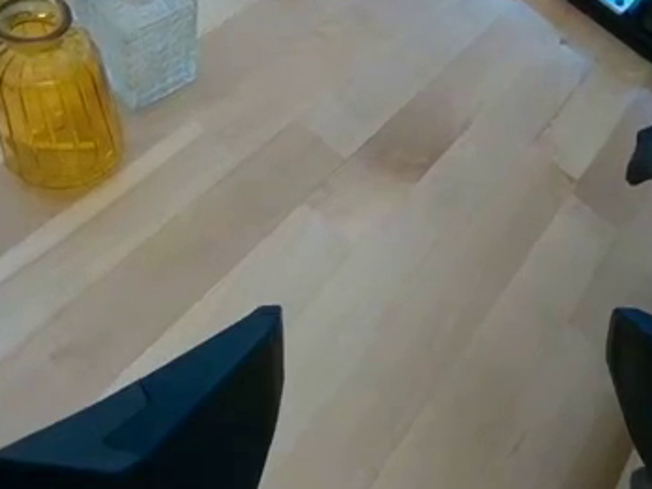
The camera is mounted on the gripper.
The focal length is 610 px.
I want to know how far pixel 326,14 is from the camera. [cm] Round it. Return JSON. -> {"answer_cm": 49}
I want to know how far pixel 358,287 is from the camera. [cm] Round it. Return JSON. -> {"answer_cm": 39}
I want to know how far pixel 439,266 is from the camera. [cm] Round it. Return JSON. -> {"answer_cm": 40}
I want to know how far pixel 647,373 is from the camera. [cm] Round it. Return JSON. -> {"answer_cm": 9}
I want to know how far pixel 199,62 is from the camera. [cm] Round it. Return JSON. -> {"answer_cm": 44}
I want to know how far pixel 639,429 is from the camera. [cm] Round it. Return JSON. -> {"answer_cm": 9}
